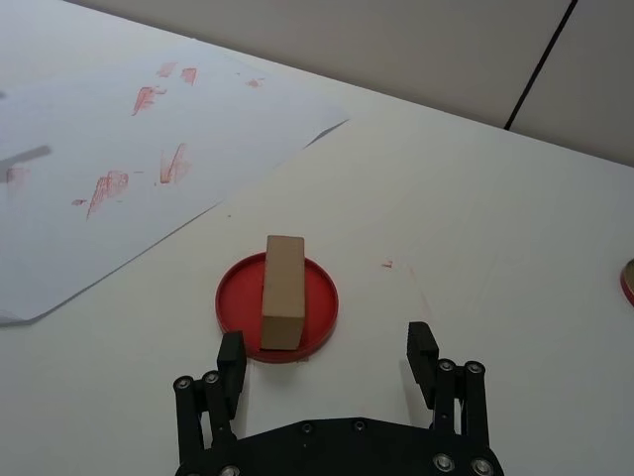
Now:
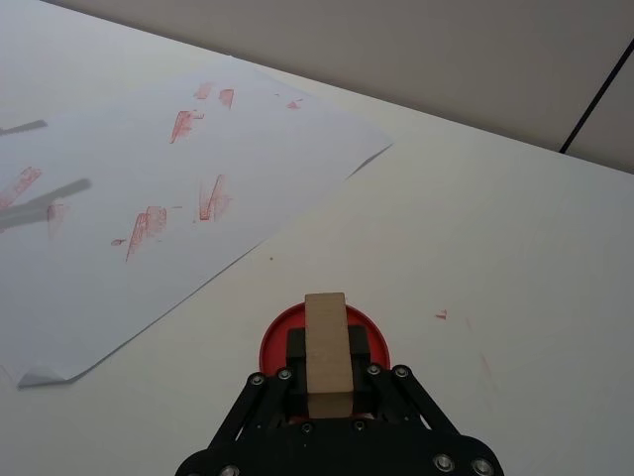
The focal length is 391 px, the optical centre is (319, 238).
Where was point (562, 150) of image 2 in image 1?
[506, 127]
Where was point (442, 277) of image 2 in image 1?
[389, 232]
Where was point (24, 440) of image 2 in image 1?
out of view
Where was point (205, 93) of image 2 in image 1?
[167, 71]
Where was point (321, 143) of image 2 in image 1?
[279, 117]
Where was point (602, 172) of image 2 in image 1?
[540, 146]
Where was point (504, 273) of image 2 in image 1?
[447, 229]
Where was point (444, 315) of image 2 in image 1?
[390, 265]
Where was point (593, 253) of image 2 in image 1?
[528, 213]
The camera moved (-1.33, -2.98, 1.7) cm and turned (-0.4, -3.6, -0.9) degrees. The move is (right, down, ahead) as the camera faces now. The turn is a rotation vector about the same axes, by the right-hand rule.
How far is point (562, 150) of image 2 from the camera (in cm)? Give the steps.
In image 1: (506, 127)
Lens distortion: small
Corrected for the turn = (506, 127) rotated by (0.4, 3.6, 0.9) degrees = (539, 124)
Shift in y = 124 - 150 = -26 px
Pixels from centre = 124 - 238 = -114 px
Depth = (focal length · move down - pixels from centre · move ahead) / shift = (391 · (-2.98) - (-114) · 1.7) / (-26) = (-1165.18 - (-193.8)) / (-26) = -971.38 / (-26) = 37.4 cm
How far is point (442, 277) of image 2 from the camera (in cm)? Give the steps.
In image 1: (389, 232)
Lens distortion: small
Corrected for the turn = (389, 232) rotated by (0.4, 3.6, 0.9) degrees = (415, 230)
Shift in y = 230 - 277 = -47 px
Pixels from centre = 230 - 238 = -8 px
Depth = (focal length · move down - pixels from centre · move ahead) / shift = (391 · (-2.98) - (-8) · 1.7) / (-47) = (-1165.18 - (-13.6)) / (-47) = -1151.58 / (-47) = 24.5 cm
